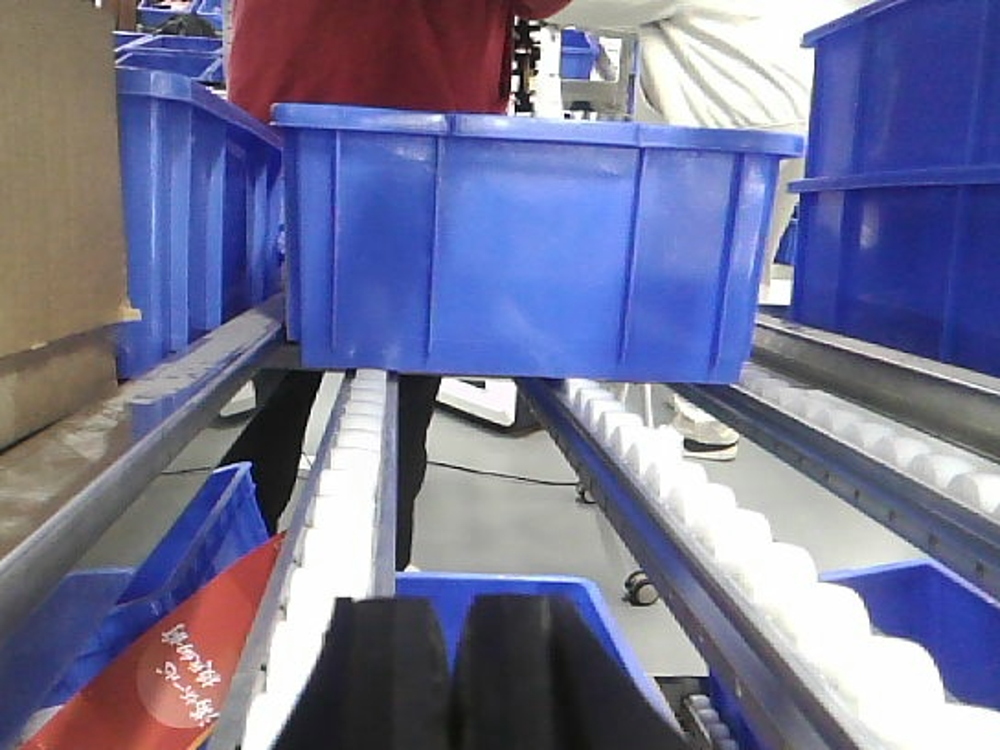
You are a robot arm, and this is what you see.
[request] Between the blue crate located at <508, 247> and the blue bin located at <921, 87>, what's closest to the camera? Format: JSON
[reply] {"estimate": "blue crate"}
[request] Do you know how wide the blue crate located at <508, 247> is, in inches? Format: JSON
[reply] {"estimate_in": 6.9}
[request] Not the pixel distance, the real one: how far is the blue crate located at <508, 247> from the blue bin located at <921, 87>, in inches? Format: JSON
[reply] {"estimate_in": 17.0}
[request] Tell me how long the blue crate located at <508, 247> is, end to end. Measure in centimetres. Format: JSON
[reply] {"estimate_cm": 33.3}
